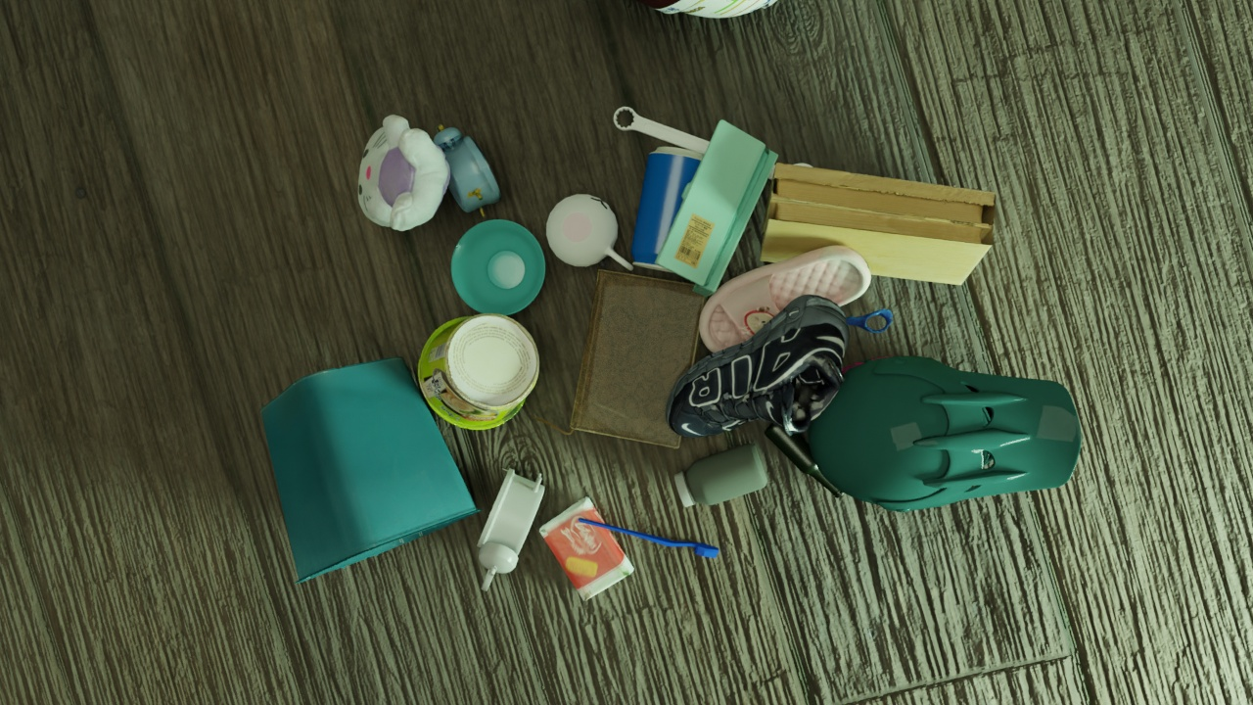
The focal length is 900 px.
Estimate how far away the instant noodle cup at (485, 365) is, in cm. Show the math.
Edges: (417, 371), (539, 371)
True size ≈ 15.1 cm
Size in pixels = 539 − 417 = 122 px
Depth = focal length × true size ÷ size in pixels = 900 × 15.1 ÷ 122 = 111.4 cm
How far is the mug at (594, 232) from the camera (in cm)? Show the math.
Edges: (551, 210), (632, 268)
True size ≈ 12.5 cm
Size in pixels = √((632 − 551)² + (268 − 210)²) = 100 px
Depth = focal length × true size ÷ size in pixels = 900 × 12.5 ÷ 100 = 112.5 cm
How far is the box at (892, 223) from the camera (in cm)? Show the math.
Edges: (768, 211), (993, 239)
True size ≈ 26.8 cm
Size in pixels = √((993 − 768)² + (239 − 211)²) = 227 px
Depth = focal length × true size ÷ size in pixels = 900 × 26.8 ÷ 227 = 106.3 cm
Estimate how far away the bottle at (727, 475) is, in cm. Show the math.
Edges: (677, 492), (765, 463)
True size ≈ 11.7 cm
Size in pixels = √((765 − 677)² + (492 − 463)²) = 93 px
Depth = focal length × true size ÷ size in pixels = 900 × 11.7 ÷ 93 = 113.2 cm
